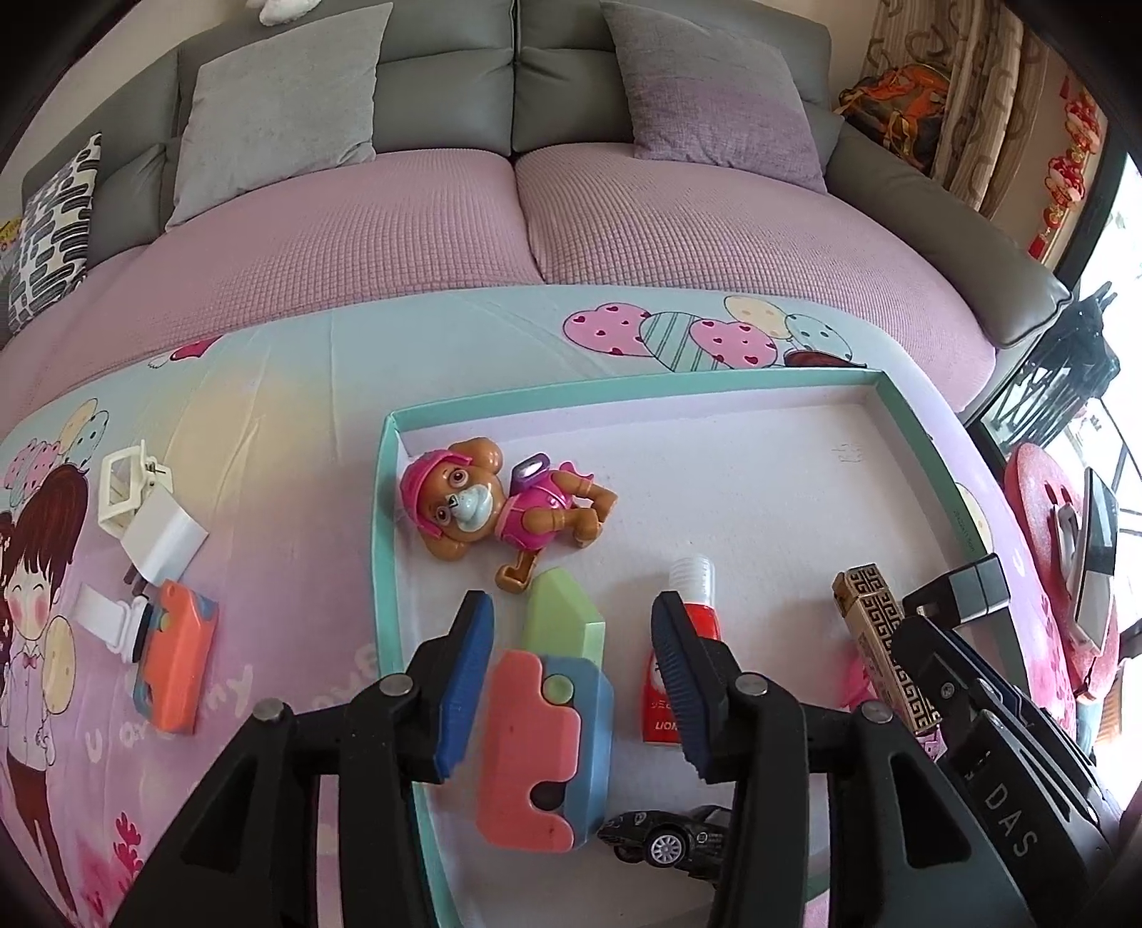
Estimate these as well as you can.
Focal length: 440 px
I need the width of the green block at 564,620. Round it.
0.03 metres
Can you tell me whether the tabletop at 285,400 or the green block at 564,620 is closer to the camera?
the green block
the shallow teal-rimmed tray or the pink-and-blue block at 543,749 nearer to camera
the pink-and-blue block
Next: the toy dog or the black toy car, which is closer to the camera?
the black toy car
